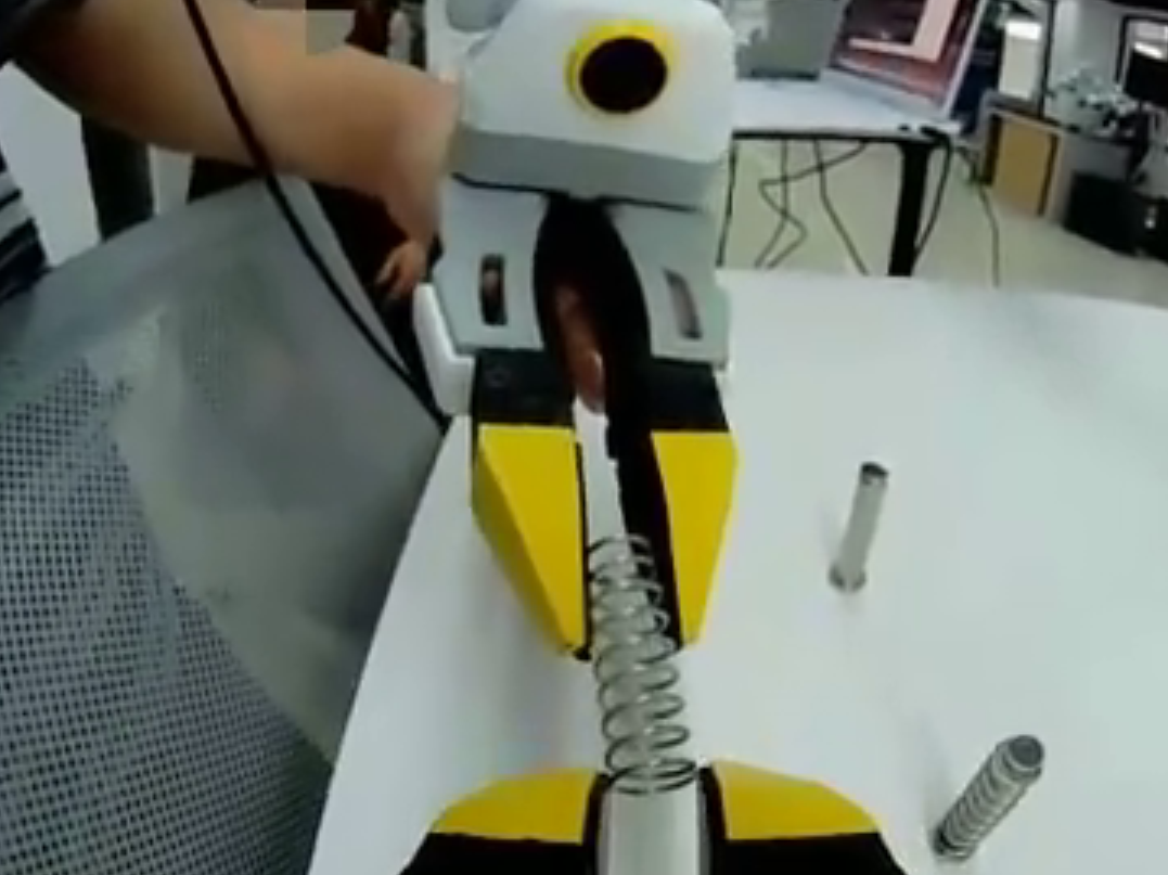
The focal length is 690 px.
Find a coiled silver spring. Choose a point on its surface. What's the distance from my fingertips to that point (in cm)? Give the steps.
Where the fingertips would meet: pixel (647, 786), depth ≈ 12.5 cm
Coiled silver spring: pixel (649, 759), depth ≈ 12.6 cm
Forward = object depth - fingertip depth = 12.6 - 12.5 = 0.1 cm
Right of the fingertips ≈ 0.0 cm
Down from the fingertips ≈ -0.6 cm
Distance = sqrt(forward^2 + right^2 + down^2) = sqrt(0.1^2 + 0.0^2 + (-0.6)^2) = 0.6 cm
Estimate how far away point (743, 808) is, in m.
0.092
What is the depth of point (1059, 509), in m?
0.327
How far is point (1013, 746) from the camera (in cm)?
15.6
